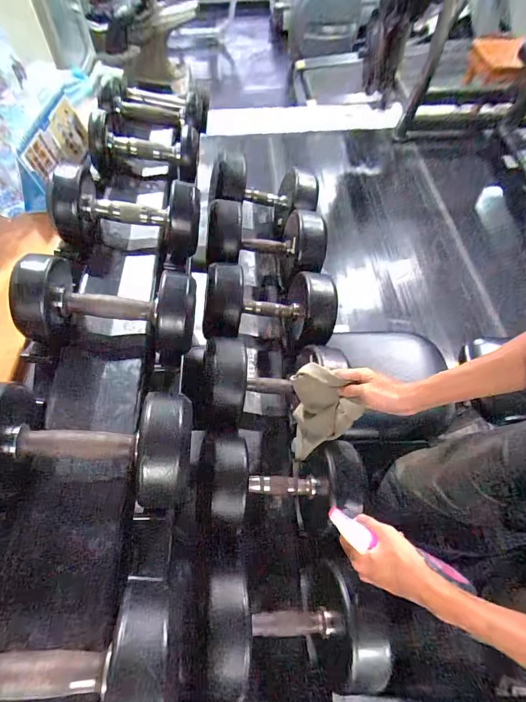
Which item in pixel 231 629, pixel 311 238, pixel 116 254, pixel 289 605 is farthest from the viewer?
pixel 311 238

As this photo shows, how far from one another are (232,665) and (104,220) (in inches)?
27.76

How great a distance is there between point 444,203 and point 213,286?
7.640 ft

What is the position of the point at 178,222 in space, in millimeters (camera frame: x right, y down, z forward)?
(-143, -209, 607)

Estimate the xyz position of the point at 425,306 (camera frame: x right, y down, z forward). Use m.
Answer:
(0.886, -0.233, 2.073)

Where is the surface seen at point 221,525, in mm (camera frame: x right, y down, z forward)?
(-65, 273, 528)

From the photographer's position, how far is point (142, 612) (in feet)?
0.96

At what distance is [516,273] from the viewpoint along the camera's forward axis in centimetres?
235.9

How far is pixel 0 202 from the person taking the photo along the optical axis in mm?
778

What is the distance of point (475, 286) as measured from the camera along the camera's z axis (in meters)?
2.20

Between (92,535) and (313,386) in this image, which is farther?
(313,386)

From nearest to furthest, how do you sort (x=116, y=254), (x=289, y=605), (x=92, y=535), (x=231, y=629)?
(x=92, y=535), (x=231, y=629), (x=289, y=605), (x=116, y=254)

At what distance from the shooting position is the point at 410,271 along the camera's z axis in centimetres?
202.8

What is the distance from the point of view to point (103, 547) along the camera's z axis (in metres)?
0.38

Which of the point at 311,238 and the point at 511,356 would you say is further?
the point at 311,238

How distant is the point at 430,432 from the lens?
90.1 centimetres

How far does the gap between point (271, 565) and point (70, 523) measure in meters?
0.38

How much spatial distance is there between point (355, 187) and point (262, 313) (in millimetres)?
2104

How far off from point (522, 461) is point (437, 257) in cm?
176.1

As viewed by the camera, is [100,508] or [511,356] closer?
[100,508]

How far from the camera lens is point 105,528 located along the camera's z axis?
0.39 meters

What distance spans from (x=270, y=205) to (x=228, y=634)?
1.08 meters

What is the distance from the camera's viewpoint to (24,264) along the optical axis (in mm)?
465
